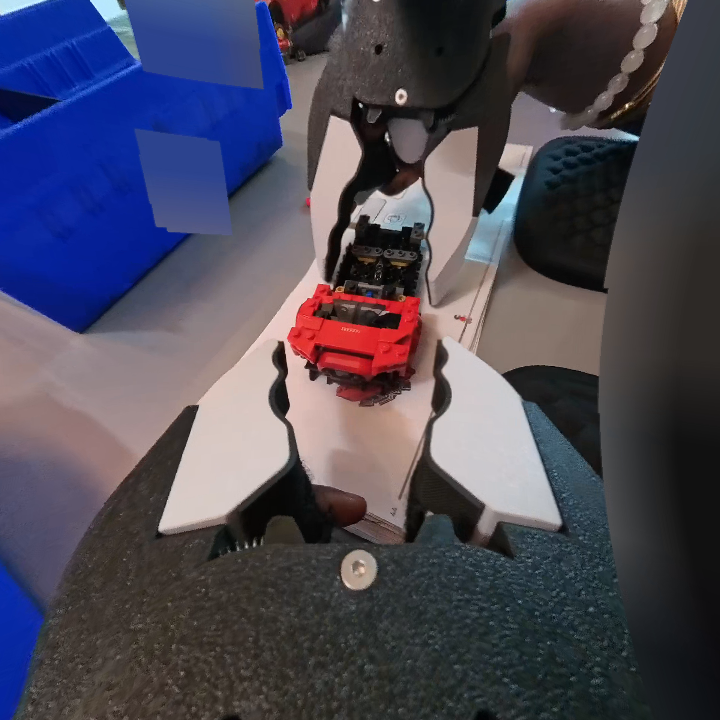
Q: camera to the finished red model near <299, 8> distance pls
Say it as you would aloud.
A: Forty-four centimetres
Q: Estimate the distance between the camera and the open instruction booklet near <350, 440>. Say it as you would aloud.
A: Sixteen centimetres
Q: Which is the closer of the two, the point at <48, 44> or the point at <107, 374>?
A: The point at <107, 374>
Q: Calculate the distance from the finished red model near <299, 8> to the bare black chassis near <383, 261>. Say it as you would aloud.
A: Fifty-two centimetres
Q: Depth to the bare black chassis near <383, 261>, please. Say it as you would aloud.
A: Twenty-one centimetres
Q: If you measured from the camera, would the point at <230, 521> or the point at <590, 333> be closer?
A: The point at <230, 521>
